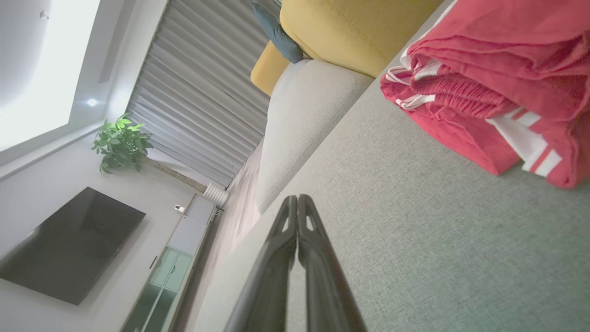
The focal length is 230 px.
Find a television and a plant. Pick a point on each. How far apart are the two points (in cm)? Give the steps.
Television: at (69, 245), depth ≈ 211.0 cm
Plant: at (120, 143), depth ≈ 311.1 cm
Difference across the image ≈ 118.3 cm
Depth difference = 311.1 - 211.0 = 100.1 cm
Total distance = √(difference across the image² + depth difference²) = √(118.3² + 100.1²) = 155.0 cm
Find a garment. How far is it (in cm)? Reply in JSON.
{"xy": [497, 83], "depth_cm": 13.0}
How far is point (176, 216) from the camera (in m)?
3.211
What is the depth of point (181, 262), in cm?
242.6
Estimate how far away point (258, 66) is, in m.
2.701
